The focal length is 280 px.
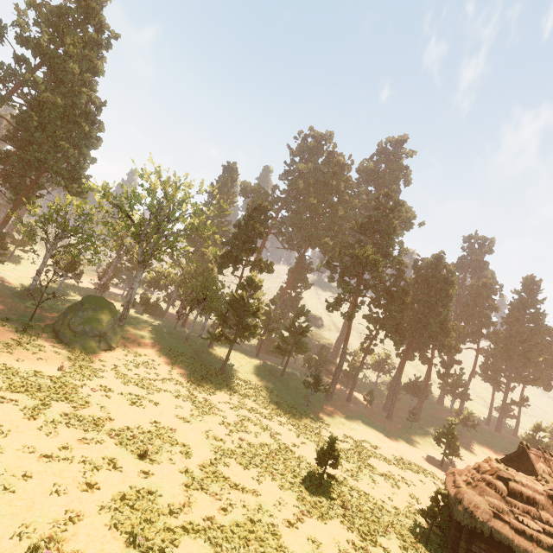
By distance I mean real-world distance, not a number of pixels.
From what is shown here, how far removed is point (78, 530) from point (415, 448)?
4249 cm

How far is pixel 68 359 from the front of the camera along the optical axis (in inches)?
941

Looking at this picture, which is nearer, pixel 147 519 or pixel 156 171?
pixel 147 519

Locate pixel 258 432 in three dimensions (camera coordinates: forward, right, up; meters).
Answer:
(24.97, -1.60, -14.08)

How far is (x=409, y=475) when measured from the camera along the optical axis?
26.8 meters

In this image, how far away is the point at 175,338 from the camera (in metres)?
39.6

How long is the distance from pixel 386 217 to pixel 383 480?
36495mm

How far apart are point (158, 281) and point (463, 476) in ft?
185

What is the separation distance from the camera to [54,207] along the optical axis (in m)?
35.4

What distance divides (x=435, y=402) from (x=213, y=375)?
5466cm

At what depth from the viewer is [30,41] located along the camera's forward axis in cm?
3375

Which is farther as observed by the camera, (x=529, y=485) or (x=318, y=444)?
(x=318, y=444)

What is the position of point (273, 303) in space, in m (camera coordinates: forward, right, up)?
(51.78, -0.57, -5.10)

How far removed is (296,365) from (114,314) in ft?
125

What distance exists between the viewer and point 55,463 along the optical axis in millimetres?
12734

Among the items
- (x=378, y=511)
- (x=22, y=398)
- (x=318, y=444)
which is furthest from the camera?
(x=318, y=444)

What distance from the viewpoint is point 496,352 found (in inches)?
2189

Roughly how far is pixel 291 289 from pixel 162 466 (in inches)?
2020

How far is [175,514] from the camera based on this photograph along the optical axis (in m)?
12.5

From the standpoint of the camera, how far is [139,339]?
35.3 meters

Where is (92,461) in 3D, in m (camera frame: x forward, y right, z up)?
(13.82, -9.22, -9.26)

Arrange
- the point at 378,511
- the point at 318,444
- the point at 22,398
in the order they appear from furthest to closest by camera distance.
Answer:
1. the point at 318,444
2. the point at 378,511
3. the point at 22,398

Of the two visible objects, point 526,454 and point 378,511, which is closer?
point 378,511
